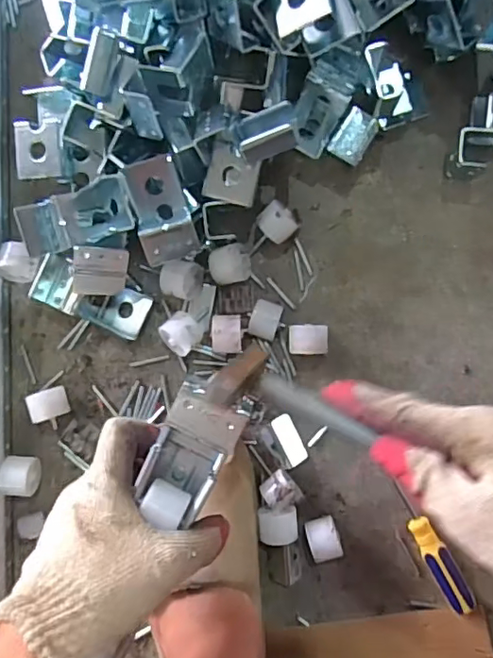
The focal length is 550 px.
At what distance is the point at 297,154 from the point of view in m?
0.515

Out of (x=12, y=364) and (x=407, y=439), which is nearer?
(x=407, y=439)

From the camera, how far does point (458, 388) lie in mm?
503

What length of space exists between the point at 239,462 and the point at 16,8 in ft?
1.581

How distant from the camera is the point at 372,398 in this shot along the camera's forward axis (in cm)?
31.0

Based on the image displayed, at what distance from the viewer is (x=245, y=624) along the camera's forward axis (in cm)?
43.6

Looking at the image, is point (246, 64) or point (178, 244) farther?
point (246, 64)

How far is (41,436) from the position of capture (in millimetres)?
529

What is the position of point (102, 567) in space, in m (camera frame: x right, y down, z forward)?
(-0.077, 0.128, 0.300)

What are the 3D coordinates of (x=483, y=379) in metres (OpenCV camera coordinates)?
(0.218, 0.046, 0.504)

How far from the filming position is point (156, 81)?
0.442m

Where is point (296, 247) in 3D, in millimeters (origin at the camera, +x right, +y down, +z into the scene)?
(47, -76, 513)

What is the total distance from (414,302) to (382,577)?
0.253 metres

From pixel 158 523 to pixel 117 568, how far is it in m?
0.035

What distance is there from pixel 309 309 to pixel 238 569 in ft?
0.754

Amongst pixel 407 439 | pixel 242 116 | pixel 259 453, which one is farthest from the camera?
pixel 259 453

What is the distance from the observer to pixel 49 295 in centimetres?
49.8

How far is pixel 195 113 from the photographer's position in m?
0.457

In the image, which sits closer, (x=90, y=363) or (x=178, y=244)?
(x=178, y=244)

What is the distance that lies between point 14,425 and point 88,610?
28.6 centimetres

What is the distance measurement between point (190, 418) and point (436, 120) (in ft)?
1.212

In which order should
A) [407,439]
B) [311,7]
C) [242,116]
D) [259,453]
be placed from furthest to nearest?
[259,453]
[242,116]
[311,7]
[407,439]

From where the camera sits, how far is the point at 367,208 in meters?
0.511
